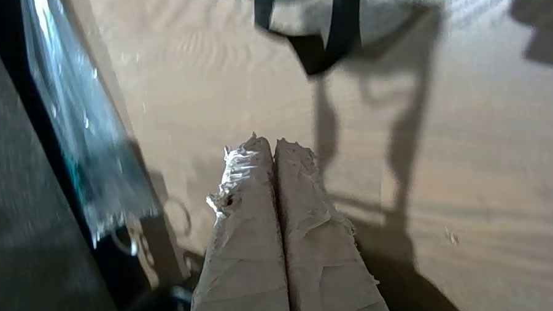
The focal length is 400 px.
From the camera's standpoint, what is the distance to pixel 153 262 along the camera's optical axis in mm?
800

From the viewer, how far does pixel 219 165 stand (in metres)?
0.555

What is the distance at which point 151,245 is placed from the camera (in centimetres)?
77.7

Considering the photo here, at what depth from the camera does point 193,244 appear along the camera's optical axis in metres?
0.688

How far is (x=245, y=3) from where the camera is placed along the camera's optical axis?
16.21 inches

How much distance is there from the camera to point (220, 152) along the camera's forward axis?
0.539m

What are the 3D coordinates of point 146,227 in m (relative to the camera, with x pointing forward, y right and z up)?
(0.753, -0.257, -0.143)

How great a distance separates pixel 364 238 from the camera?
0.460 metres

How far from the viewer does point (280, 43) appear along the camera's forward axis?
40.9 centimetres

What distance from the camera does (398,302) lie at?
0.474 meters
